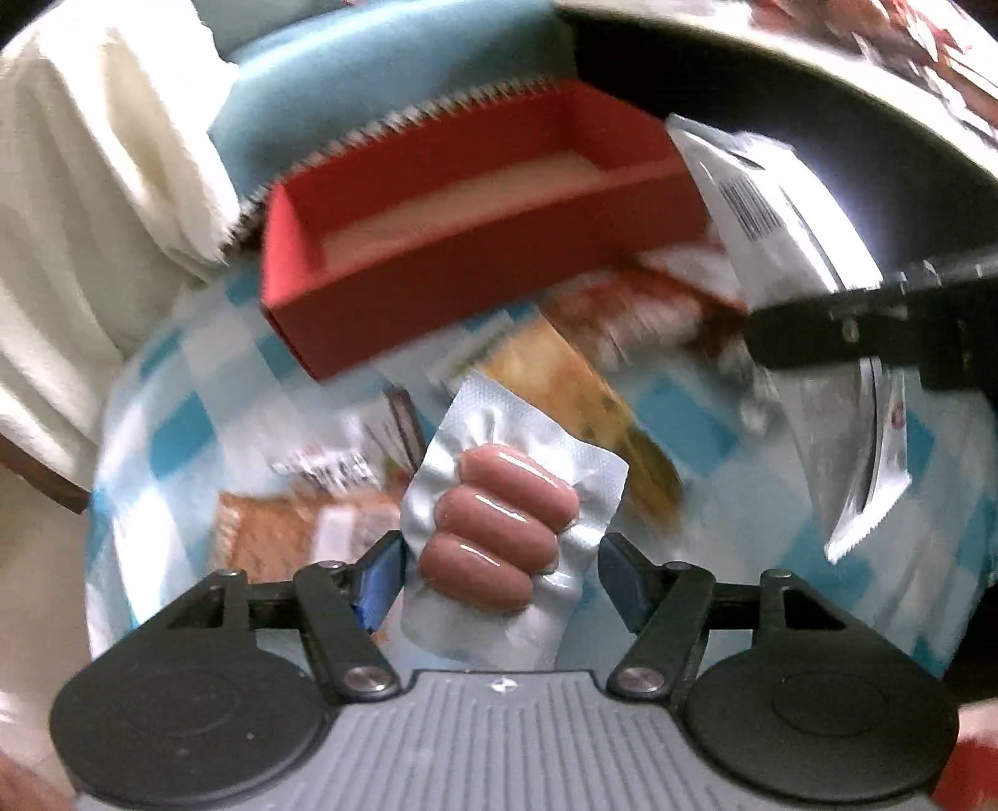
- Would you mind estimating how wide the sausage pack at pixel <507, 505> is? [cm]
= 6.4
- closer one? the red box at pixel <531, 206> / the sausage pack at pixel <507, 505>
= sausage pack
